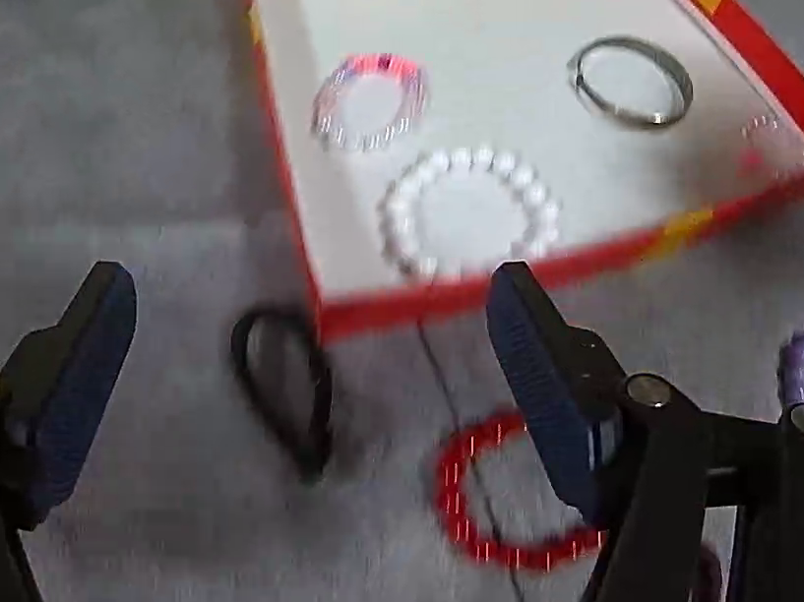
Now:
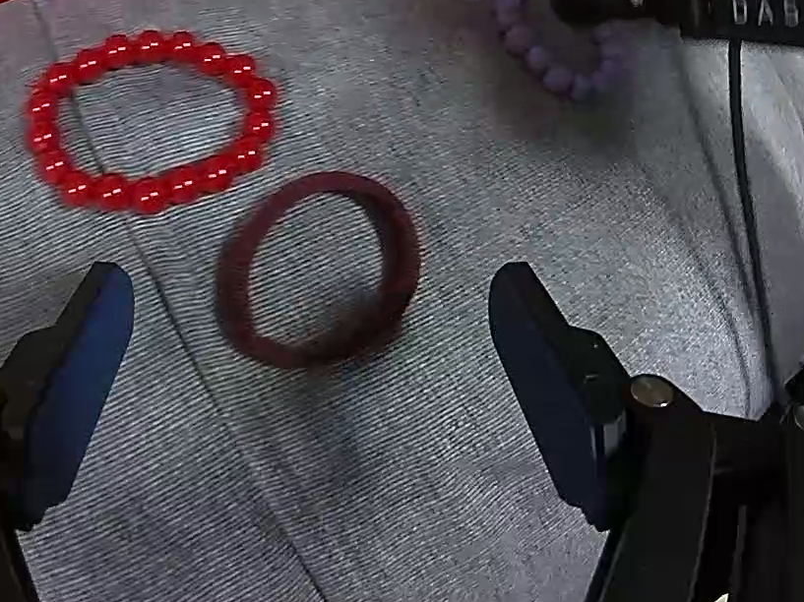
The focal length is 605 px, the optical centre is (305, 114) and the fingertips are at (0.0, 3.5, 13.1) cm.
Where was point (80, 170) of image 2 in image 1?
[483, 534]
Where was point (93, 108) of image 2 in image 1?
[495, 476]
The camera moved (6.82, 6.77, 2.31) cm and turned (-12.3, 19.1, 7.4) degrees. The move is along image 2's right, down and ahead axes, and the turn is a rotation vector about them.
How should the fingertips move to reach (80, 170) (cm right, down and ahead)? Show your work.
Match in image 1: (483, 534)
Lens distortion: too large to triangulate
Depth ≈ 14.2 cm
Right of the camera ≈ -5.6 cm
Down from the camera ≈ 1.4 cm
Offset = (right, down, depth) - fingertips = (-5.6, 1.4, 14.2) - (0.0, 3.5, 13.1) = (-5.6, -2.1, 1.1) cm
Between the fingers? no
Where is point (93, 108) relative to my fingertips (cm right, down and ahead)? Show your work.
Match in image 1: (495, 476)
Lens distortion: too large to triangulate
Depth ≈ 15.7 cm
Right of the camera ≈ -5.7 cm
Down from the camera ≈ -0.2 cm
Offset = (right, down, depth) - fingertips = (-5.7, -0.2, 15.7) - (0.0, 3.5, 13.1) = (-5.7, -3.7, 2.6) cm
Between the fingers? no
